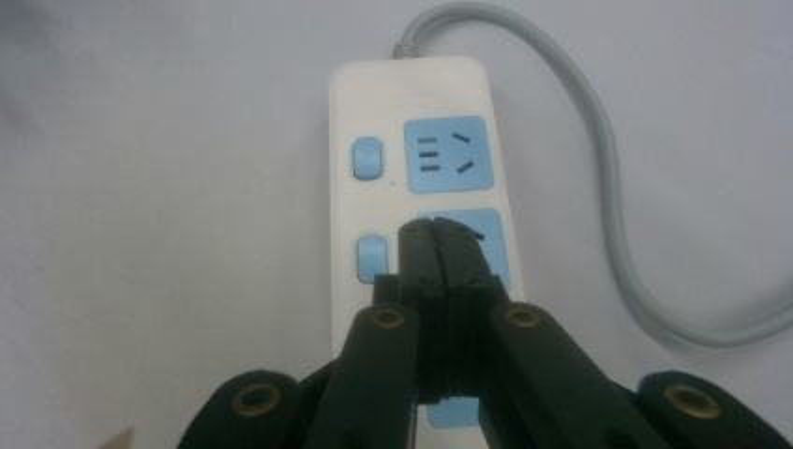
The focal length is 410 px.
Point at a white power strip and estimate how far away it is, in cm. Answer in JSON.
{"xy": [412, 92], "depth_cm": 17.7}
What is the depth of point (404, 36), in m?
0.21
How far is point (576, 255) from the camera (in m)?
0.18
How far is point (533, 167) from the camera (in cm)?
19.7
